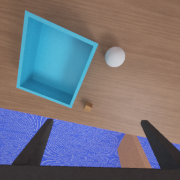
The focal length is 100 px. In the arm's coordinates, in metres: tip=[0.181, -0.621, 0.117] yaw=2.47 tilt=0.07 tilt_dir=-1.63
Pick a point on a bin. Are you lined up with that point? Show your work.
Bin: at (52, 60)
Spot straight below the gripper: (95, 79)
Gap right in the image ≈ -0.108 m
Gap up in the image ≈ 0.047 m
Image right, in the arm's axes = (cos(yaw), sin(yaw)) = (cos(2.47), sin(2.47)) = (-0.783, 0.622)
Image up, in the arm's axes = (-sin(yaw), cos(yaw)) = (-0.622, -0.783)
Move = gap right × image right + gap up × image up = -0.108 × (-0.783, 0.622) + 0.047 × (-0.622, -0.783) = (0.055, -0.104) m
Goal = tip + move = (0.181, -0.621) + (0.055, -0.104) = (0.236, -0.725) m
Distance to move = √(0.055² + (-0.104)²) = 0.118 m
Lined up (within 0.02 m)? 0.118 ≥ 0.02, so no
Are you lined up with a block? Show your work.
Block: at (87, 107)
Spot straight below the gripper: (95, 79)
Gap right in the image ≈ -0.019 m
Gap up in the image ≈ -0.076 m
Image right, in the arm's axes = (cos(yaw), sin(yaw)) = (cos(2.47), sin(2.47)) = (-0.783, 0.622)
Image up, in the arm's axes = (-sin(yaw), cos(yaw)) = (-0.622, -0.783)
Move = gap right × image right + gap up × image up = -0.019 × (-0.783, 0.622) + (-0.076) × (-0.622, -0.783) = (0.062, 0.048) m
Goal = tip + move = (0.181, -0.621) + (0.062, 0.048) = (0.243, -0.573) m
Distance to move = √(0.062² + 0.048²) = 0.078 m
Lined up (within 0.02 m)? 0.078 ≥ 0.02, so no
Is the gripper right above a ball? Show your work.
Ball: at (115, 56)
Spot straight below the gripper: (95, 79)
Gap right in the image ≈ 0.037 m
Gap up in the image ≈ 0.061 m
Image right, in the arm's axes = (cos(yaw), sin(yaw)) = (cos(2.47), sin(2.47)) = (-0.783, 0.622)
Image up, in the arm's axes = (-sin(yaw), cos(yaw)) = (-0.622, -0.783)
Move = gap right × image right + gap up × image up = 0.037 × (-0.783, 0.622) + 0.061 × (-0.622, -0.783) = (-0.067, -0.025) m
Goal = tip + move = (0.181, -0.621) + (-0.067, -0.025) = (0.114, -0.646) m
Distance to move = √((-0.067)² + (-0.025)²) = 0.072 m
Lined up (within 0.02 m)? 0.072 ≥ 0.02, so no
